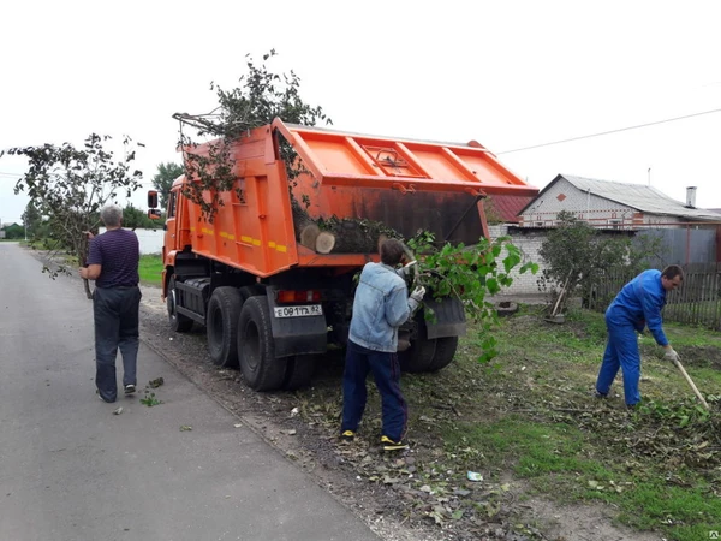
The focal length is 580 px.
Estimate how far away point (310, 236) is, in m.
5.625
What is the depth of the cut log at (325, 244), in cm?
562.1
